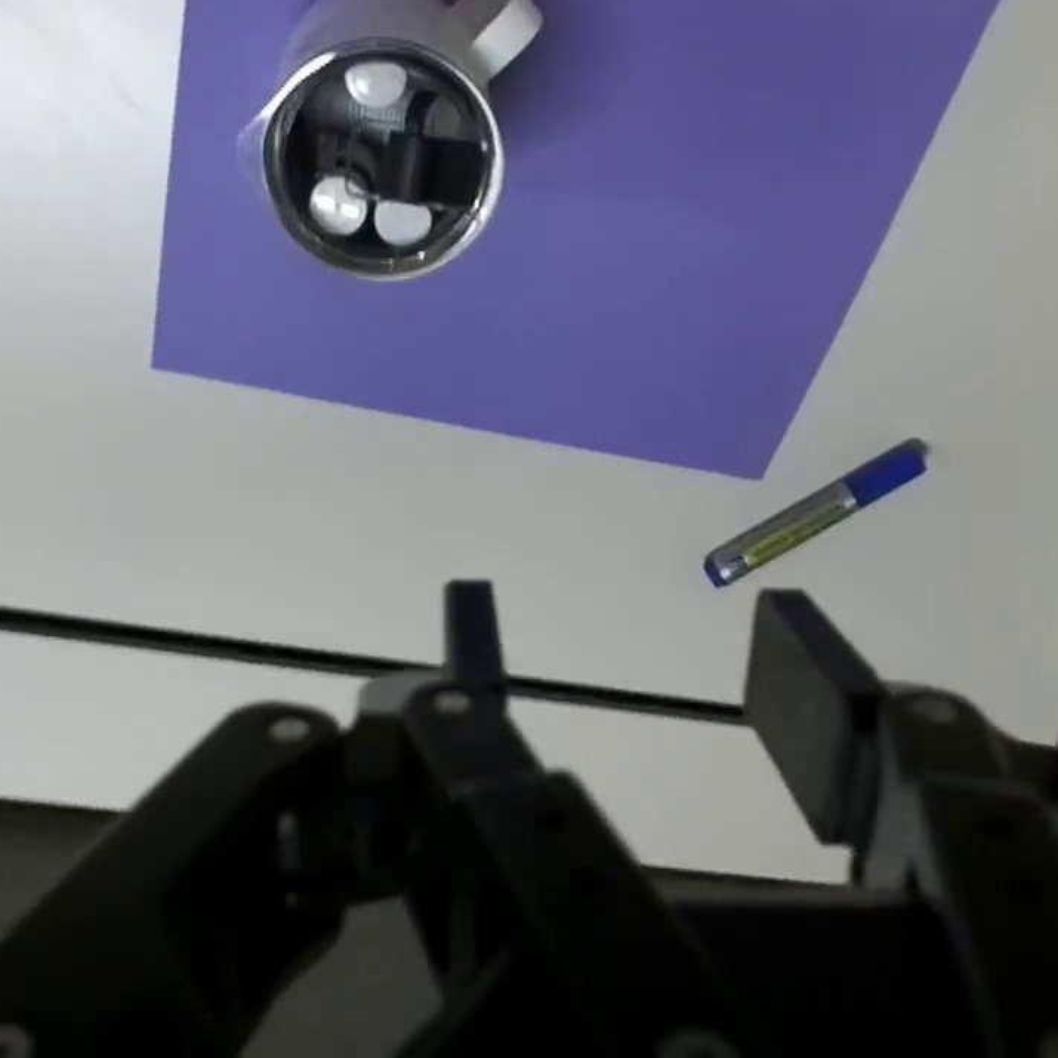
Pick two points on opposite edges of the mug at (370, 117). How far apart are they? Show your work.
Actual size ≈ 8.0 cm
Endpoints: (275, 94), (502, 149)
Size in the image = √((502 − 275)² + (149 − 94)²) = 234 px
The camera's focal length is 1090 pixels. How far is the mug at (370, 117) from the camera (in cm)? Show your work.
Depth = focal length × actual size ÷ size in the image = 1090 × 8.0 ÷ 234 = 37.3 cm
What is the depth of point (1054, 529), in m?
0.626
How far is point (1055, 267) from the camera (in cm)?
52.5
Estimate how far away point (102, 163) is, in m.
0.473
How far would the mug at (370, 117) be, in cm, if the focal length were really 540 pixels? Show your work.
Depth = focal length × actual size ÷ size in the image = 540 × 8.0 ÷ 234 = 18.5 cm
